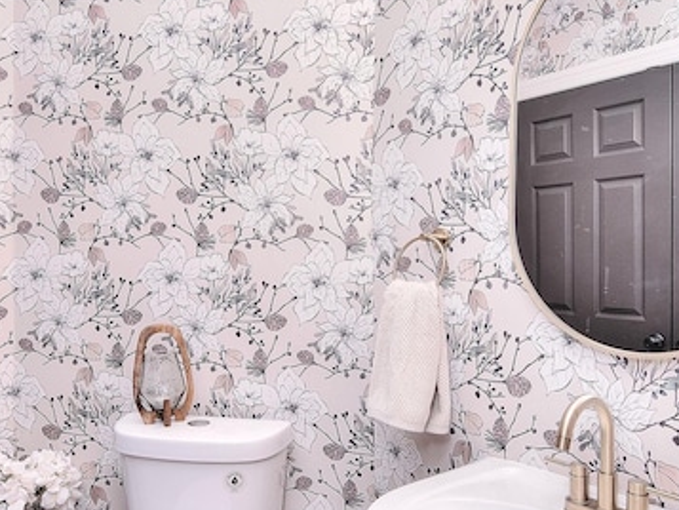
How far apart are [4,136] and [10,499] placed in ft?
3.14

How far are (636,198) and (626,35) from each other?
278mm

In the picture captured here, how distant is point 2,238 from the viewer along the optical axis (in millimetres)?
1587

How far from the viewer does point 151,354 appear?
147 cm

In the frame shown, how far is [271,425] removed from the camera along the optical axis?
55.3 inches

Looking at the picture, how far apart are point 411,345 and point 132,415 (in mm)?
745

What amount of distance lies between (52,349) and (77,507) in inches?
17.2

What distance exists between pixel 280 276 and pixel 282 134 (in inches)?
14.3

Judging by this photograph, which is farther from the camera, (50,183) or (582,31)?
(50,183)

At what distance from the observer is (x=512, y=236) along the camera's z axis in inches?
46.1

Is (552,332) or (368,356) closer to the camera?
(552,332)

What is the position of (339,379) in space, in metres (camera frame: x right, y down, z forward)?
(0.00, 0.31, 1.47)

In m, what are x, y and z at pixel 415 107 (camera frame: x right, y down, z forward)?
(0.17, -0.34, 1.38)

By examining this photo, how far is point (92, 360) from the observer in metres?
1.55

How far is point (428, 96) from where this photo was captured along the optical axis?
1.35 metres

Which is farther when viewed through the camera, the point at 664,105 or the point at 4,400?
the point at 4,400

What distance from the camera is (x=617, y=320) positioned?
3.32ft

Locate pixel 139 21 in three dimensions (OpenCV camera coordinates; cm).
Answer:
(-53, -61, 154)

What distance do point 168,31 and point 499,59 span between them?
33.6 inches

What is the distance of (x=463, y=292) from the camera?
1.27 m

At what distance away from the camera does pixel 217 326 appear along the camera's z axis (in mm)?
1506
